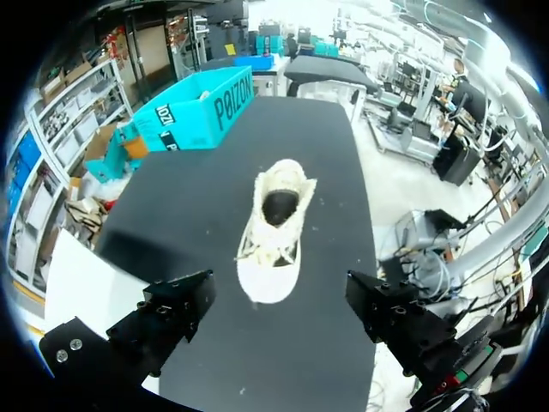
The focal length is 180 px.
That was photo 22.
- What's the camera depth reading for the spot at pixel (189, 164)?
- About 43.6 cm from the camera.
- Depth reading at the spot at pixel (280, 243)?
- Roughly 23.5 cm.
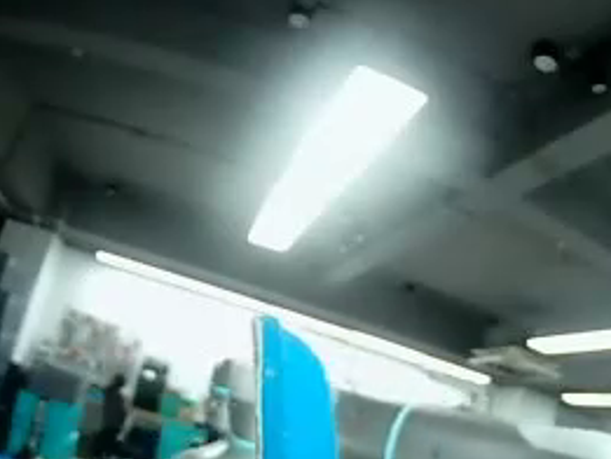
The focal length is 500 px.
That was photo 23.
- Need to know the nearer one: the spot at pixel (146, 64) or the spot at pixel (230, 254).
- The spot at pixel (146, 64).
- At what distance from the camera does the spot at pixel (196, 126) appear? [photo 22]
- Roughly 39.9 cm.
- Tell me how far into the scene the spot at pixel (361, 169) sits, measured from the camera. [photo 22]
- Depth: 42.6 cm.
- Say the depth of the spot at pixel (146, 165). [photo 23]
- The spot at pixel (146, 165) sits about 512.5 cm away.
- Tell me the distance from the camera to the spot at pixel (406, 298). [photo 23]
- Roughly 617.2 cm.
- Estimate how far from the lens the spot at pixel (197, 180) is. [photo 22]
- Around 40.1 cm.
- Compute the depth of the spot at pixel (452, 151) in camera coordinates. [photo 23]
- 313.0 cm or so.
